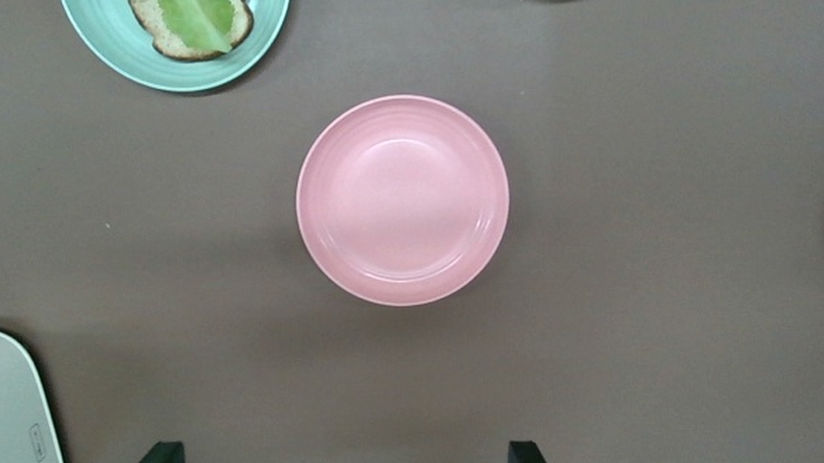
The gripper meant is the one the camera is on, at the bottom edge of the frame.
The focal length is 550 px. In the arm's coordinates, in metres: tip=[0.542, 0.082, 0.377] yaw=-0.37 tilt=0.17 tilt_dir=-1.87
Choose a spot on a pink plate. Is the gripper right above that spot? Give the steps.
Pink plate: at (401, 191)
Going straight down, the gripper lands at: (366, 211)
Offset right in the picture ≈ 0.035 m
Offset up in the picture ≈ 0.019 m
Picture right, in the arm's axes = (cos(yaw), sin(yaw)) = (cos(-0.37), sin(-0.37)) = (0.932, -0.362)
Picture up, in the arm's axes = (-sin(yaw), cos(yaw)) = (0.362, 0.932)
Move = offset right * picture right + offset up * picture up = 0.035 * (0.932, -0.362) + 0.019 * (0.362, 0.932) = (0.039, 0.005) m
New position = tip + move = (0.542, 0.082) + (0.039, 0.005) = (0.581, 0.087) m
Distance to move = sqrt(0.039^2 + 0.005^2) = 0.039 m
Lined up (within 0.02 m)? 0.039 >= 0.02, so no
